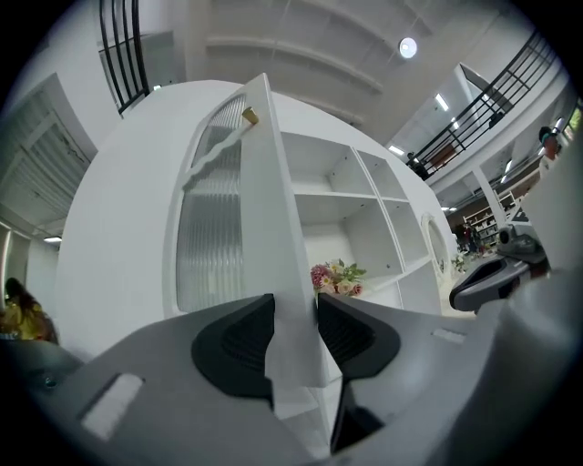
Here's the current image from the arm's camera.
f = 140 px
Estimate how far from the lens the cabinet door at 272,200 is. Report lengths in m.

Approx. 0.120 metres

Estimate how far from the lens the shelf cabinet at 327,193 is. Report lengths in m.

Approx. 0.419 metres

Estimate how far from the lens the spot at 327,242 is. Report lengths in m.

Approx. 0.625 metres

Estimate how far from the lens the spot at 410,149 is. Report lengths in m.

Approx. 3.777 metres

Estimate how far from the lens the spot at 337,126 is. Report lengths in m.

Approx. 1.165 metres

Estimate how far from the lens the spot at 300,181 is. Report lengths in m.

Approx. 0.708 metres

